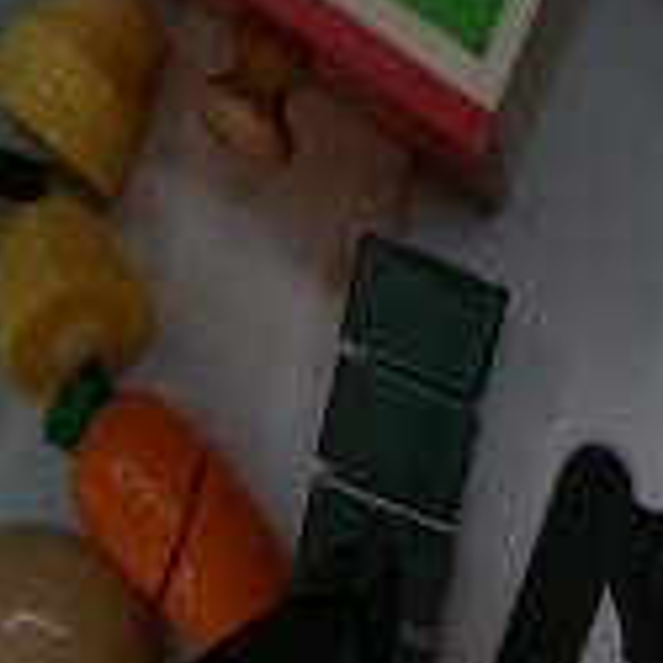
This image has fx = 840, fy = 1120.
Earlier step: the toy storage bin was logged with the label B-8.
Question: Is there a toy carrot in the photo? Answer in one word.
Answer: Yes

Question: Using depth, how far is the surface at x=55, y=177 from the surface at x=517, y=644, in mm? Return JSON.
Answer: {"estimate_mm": 166}

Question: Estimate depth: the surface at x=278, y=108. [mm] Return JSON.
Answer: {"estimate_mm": 202}

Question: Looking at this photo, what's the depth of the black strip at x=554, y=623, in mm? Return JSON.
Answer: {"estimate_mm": 232}

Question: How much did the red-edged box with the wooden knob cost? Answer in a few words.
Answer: Can't tell from the photo.

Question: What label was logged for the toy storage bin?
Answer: The toy storage bin was logged with the label B-8.

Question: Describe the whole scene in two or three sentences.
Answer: A dimly lit, pale surface holds an orange toy carrot with a green top, yellow corn-like toy pieces and a round tan object. A row of dark green squares lies near the middle, and part of a red-edged box with a wooden knob is at the top. Dark shapes, possibly parts of a gripper, reach in from the bottom and right.

